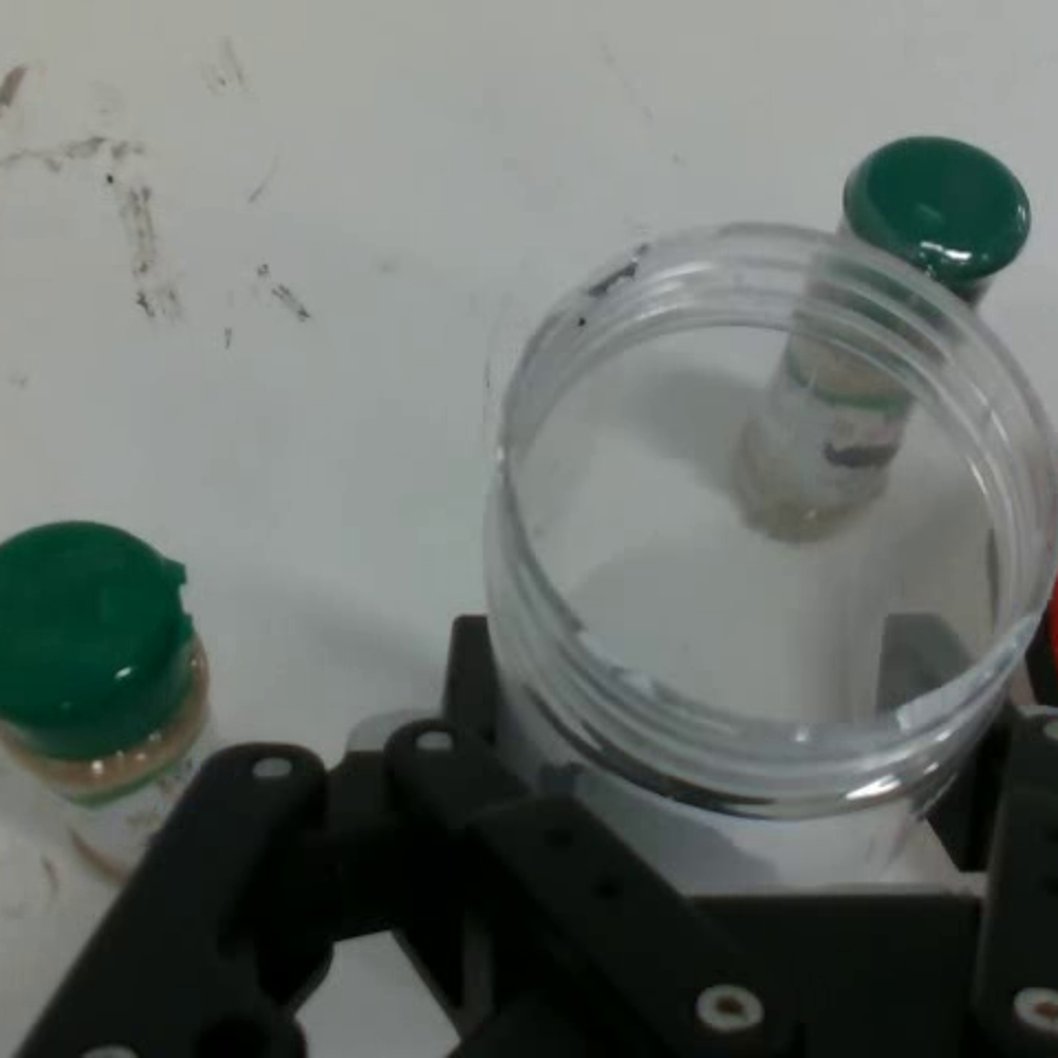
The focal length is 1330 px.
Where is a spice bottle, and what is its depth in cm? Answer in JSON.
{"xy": [931, 199], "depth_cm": 26.7}
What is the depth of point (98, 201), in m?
0.394
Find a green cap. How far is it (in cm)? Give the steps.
Pixel: (69, 644)
Edges: (69, 523), (69, 757)
Size in the image = 757 − 523 = 234 px
Physical size ≈ 3.9 cm
Distance = focal length × physical size / size in the image = 1330 × 3.9 / 234 = 22.2 cm
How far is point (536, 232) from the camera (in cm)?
39.6
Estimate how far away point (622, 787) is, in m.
0.154
